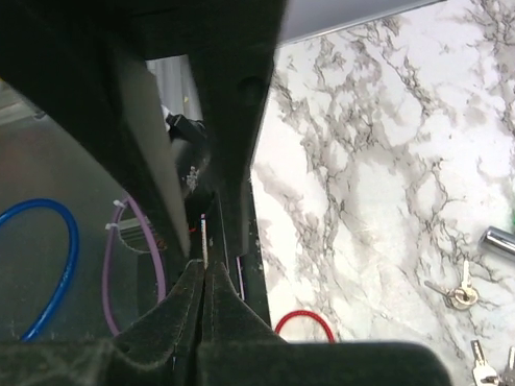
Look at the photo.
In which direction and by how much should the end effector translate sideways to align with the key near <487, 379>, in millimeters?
239 to the right

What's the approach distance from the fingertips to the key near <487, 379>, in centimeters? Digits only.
3.8

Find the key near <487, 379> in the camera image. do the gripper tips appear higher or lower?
higher

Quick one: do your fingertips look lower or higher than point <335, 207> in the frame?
lower

